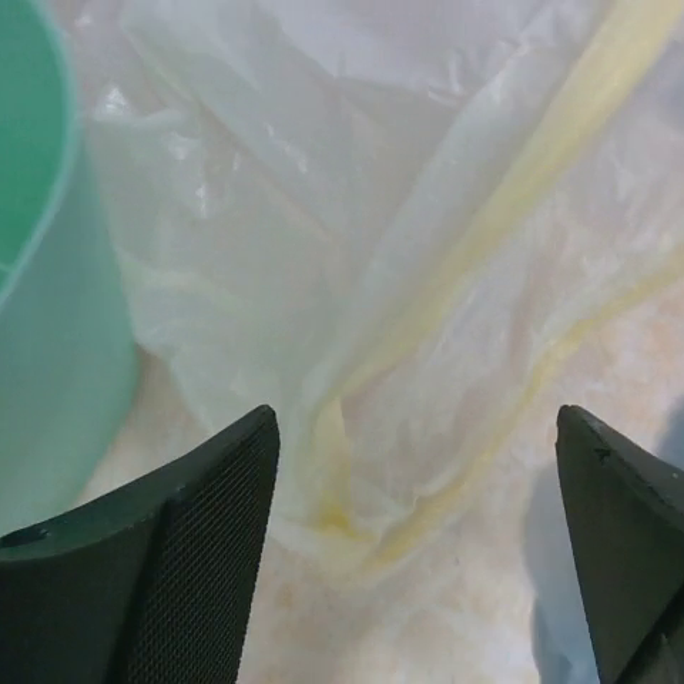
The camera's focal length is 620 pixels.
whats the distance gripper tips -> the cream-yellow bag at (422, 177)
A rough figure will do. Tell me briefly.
The cream-yellow bag at (422, 177) sits 30 centimetres from the gripper's fingertips.

